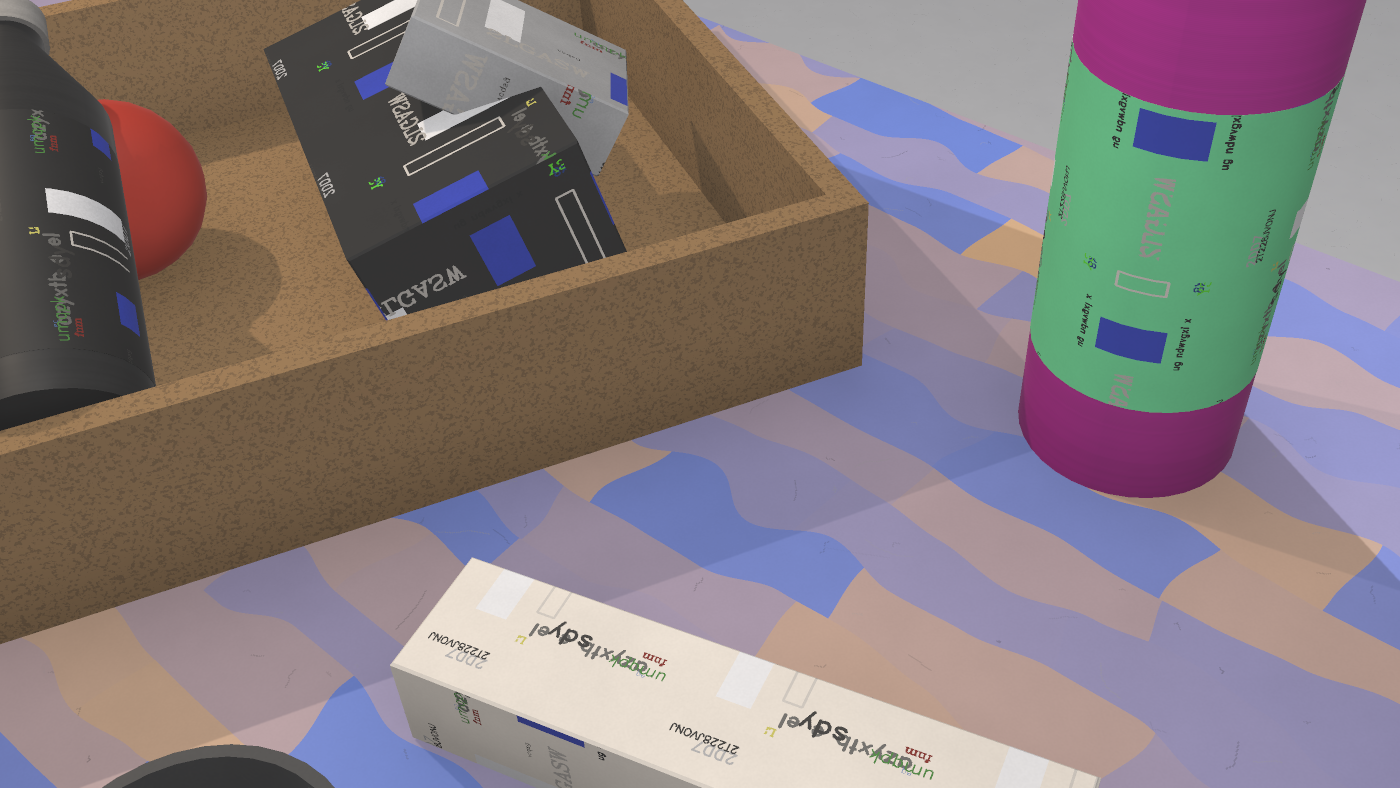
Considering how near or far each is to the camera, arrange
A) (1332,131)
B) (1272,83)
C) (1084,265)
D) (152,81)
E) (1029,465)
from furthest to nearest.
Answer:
(1332,131), (152,81), (1029,465), (1084,265), (1272,83)

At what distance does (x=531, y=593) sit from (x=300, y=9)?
37.4 centimetres

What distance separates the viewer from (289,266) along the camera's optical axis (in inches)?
23.42

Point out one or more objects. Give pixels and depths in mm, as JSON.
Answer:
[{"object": "box", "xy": [512, 61], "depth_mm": 520}]

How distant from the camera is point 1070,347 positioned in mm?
454

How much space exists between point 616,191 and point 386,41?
0.384ft

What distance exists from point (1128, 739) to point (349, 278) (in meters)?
0.357

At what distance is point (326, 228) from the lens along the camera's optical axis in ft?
2.015

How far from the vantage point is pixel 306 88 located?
1.881 feet

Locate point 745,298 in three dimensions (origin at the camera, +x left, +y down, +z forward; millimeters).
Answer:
(-16, -33, 490)

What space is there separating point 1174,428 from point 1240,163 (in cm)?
10.2

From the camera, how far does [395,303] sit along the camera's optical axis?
50.8cm

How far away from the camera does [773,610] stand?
45.0 cm

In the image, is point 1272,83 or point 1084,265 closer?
point 1272,83

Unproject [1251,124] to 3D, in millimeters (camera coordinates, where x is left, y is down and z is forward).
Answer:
(-149, -73, 380)

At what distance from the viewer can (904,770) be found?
0.363 m

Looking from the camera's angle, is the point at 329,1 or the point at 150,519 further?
the point at 329,1

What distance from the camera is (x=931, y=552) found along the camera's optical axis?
465mm
